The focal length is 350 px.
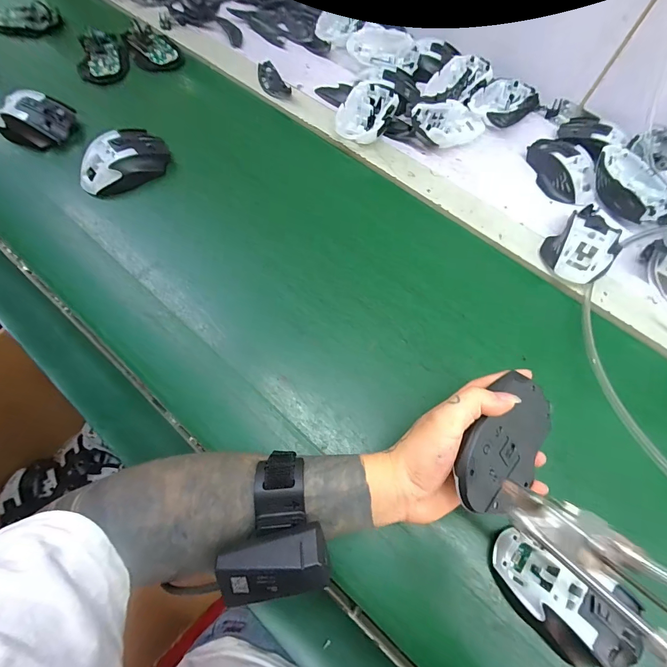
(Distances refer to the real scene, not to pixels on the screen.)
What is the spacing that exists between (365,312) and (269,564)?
0.262m

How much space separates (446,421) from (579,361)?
237 millimetres

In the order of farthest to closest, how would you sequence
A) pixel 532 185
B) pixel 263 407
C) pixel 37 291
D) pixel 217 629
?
pixel 532 185 → pixel 217 629 → pixel 37 291 → pixel 263 407

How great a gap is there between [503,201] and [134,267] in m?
0.486

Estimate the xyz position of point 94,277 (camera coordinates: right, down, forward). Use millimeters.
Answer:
(-282, -66, 411)

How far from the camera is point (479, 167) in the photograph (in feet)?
1.645

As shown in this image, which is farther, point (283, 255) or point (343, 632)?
point (283, 255)

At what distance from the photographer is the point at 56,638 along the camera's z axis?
17.8 centimetres

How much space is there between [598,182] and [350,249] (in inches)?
13.78

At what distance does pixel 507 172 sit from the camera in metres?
0.499

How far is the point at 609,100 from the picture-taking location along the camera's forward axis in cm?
49.9

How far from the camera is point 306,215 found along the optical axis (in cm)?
45.7

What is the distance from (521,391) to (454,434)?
0.074 metres

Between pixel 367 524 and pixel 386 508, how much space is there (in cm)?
2.1

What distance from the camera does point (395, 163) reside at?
49.2 centimetres

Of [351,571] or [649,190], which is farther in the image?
[649,190]

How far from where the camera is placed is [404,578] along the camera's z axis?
304mm

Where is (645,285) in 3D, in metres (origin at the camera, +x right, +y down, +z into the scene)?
(0.376, -0.058, 0.420)

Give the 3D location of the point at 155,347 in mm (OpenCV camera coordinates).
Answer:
(-193, 15, 377)

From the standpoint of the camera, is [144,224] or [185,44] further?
[185,44]

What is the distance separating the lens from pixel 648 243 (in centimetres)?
44.3

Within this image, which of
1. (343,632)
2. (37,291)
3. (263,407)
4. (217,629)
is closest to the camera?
(343,632)

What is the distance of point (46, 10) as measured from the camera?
1.924 feet
